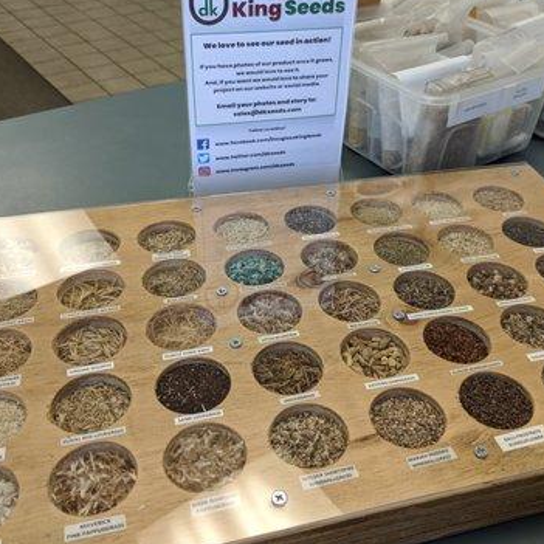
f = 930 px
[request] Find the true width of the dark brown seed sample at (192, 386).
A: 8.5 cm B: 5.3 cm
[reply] B
